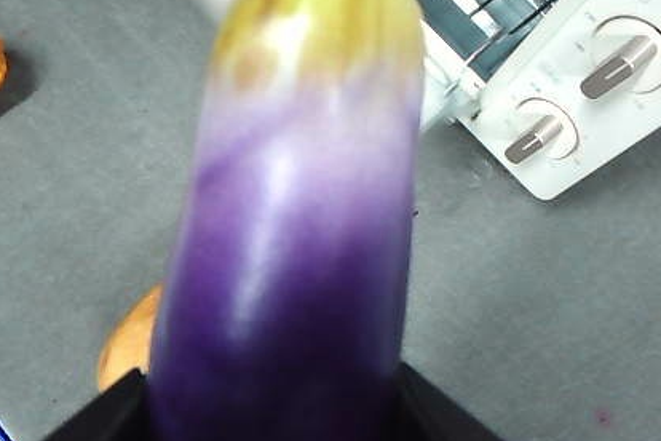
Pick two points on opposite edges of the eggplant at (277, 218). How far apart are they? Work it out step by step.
True size ≈ 3.2 cm
Edges: (183, 215), (411, 224)
Size in pixels = √((411 - 183)² + (224 - 215)²) = 228 px
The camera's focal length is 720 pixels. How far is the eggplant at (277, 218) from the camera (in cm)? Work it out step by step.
Depth = focal length · true size / size in pixels = 720 · 3.2 / 228 = 10.1 cm
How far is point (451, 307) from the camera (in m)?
0.43
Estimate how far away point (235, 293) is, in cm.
9.4
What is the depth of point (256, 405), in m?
0.09
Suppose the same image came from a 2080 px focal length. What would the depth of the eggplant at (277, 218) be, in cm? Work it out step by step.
Depth = focal length · true size / size in pixels = 2080 · 3.2 / 228 = 29.2 cm
